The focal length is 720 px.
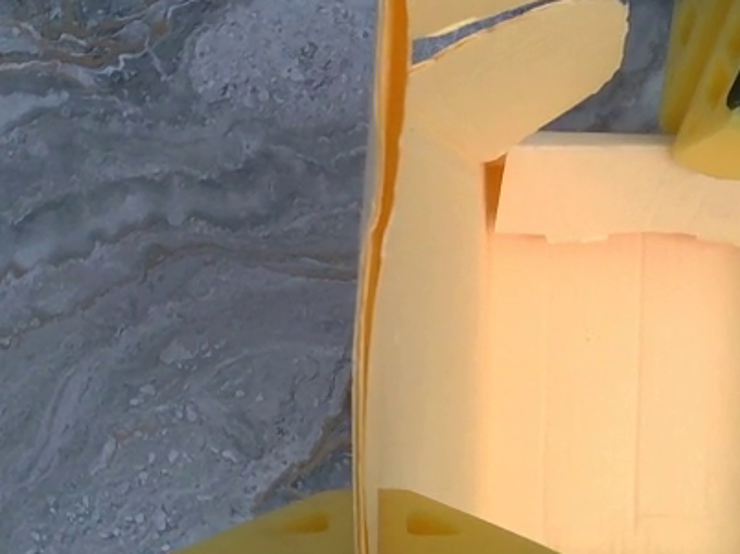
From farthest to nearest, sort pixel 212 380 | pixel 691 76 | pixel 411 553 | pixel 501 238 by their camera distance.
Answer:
pixel 212 380
pixel 501 238
pixel 691 76
pixel 411 553

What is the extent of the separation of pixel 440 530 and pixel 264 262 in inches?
6.85

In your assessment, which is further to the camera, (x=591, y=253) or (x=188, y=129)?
(x=188, y=129)

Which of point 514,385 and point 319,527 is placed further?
point 514,385

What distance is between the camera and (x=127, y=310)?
0.247 m

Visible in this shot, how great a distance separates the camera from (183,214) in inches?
9.67

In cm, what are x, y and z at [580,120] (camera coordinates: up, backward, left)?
(5.1, -23.6, -6.9)

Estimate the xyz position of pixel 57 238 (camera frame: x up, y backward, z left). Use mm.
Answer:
(14, -249, 109)

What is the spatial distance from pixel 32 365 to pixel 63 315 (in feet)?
0.068

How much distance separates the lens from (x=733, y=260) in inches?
8.79

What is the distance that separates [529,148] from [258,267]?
0.101 m

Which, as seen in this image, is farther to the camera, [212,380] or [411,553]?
[212,380]

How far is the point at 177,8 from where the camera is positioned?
0.806 ft

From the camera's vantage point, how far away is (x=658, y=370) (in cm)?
22.7

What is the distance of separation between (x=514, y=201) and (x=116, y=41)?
0.487 feet

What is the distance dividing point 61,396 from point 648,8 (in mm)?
237

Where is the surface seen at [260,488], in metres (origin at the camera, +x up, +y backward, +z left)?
(-0.071, -0.244, 0.037)

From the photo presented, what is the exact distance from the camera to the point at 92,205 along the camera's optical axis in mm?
248

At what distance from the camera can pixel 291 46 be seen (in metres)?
0.243

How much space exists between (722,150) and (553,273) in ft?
0.221

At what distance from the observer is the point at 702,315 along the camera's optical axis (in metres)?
0.225

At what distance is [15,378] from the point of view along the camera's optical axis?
25.0 centimetres

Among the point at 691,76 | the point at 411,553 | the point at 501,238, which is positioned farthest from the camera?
the point at 501,238
